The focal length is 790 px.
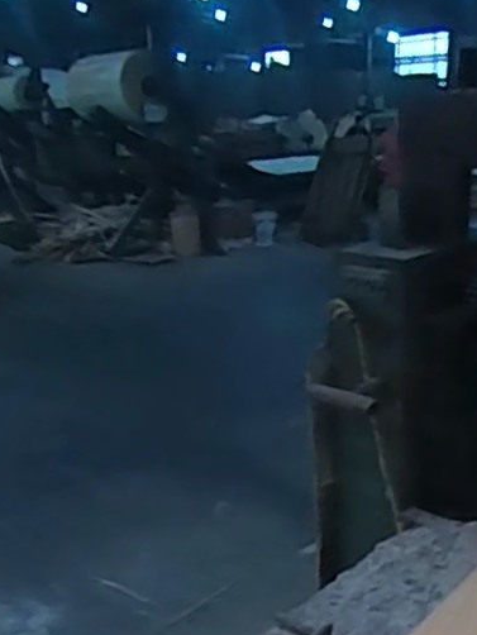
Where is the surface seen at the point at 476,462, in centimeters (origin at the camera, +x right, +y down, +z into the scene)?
(47.2, 28.6, 152.3)

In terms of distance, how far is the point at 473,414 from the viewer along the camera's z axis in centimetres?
152.3

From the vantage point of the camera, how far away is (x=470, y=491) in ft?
4.98

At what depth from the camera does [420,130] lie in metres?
1.33

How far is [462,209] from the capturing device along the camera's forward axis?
1393 mm

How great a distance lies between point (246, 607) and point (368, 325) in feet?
4.26

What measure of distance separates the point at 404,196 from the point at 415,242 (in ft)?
0.27

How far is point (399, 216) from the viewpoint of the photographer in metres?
1.38

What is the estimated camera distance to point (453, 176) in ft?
4.45

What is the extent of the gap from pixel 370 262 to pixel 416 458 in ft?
1.39

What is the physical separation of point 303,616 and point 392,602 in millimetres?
134

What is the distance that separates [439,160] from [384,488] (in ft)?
1.86

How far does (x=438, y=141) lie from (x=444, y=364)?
1.397 feet

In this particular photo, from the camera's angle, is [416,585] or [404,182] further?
[404,182]

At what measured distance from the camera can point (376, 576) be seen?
46.42 inches

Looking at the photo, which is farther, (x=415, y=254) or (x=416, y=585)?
(x=415, y=254)

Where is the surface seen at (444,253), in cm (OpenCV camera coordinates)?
(36.9, -11.4, 140.8)

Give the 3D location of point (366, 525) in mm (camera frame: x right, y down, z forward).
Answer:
(229, 372, 1377)

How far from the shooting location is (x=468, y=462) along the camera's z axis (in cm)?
152.3

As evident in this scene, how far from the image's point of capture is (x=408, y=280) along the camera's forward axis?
4.320 ft
